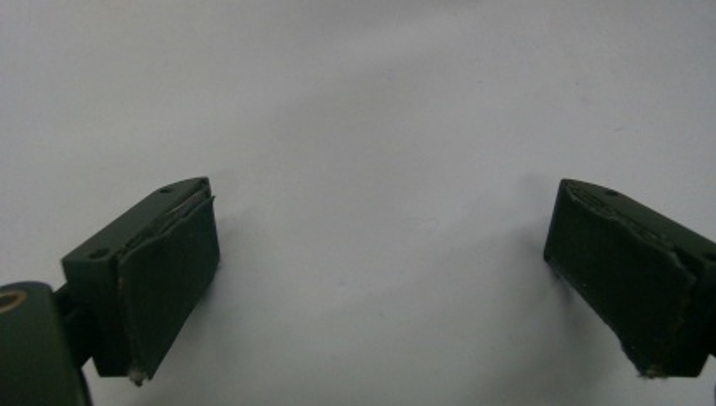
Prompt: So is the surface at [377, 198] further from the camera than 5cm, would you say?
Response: yes

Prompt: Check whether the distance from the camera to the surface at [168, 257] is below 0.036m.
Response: no

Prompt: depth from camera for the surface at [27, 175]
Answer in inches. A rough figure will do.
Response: 4in

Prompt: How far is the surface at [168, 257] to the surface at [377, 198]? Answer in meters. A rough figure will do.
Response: 0.06m

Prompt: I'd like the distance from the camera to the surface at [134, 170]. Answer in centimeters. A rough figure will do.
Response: 11cm

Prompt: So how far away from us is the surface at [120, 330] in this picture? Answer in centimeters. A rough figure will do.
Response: 6cm

